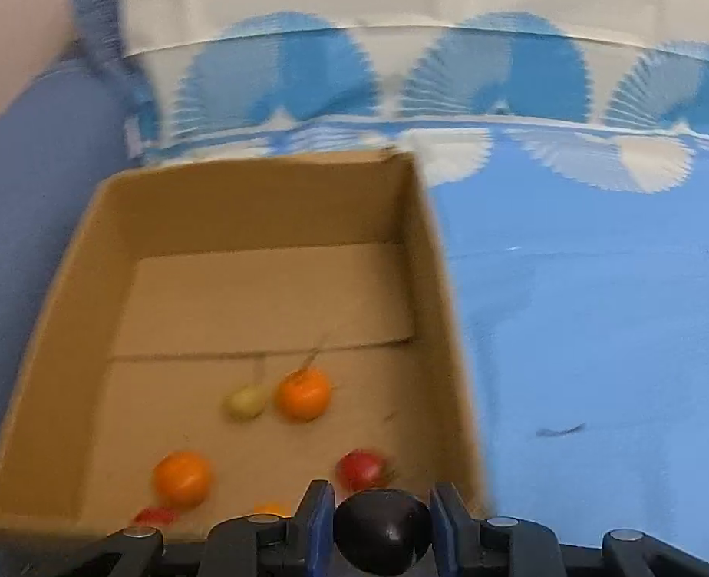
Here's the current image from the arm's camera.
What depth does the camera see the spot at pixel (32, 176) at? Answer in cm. 48.4 cm
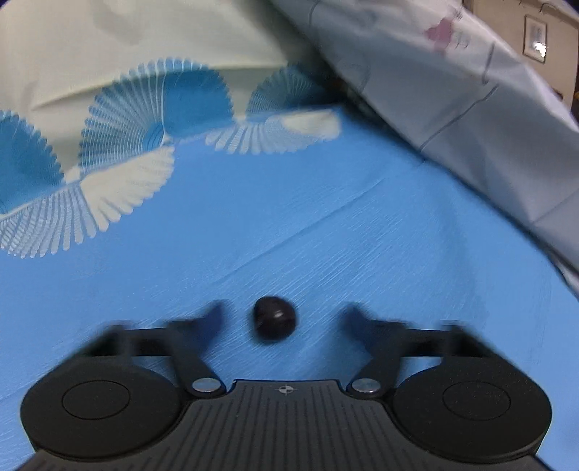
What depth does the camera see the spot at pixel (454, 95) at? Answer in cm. 26.3 cm
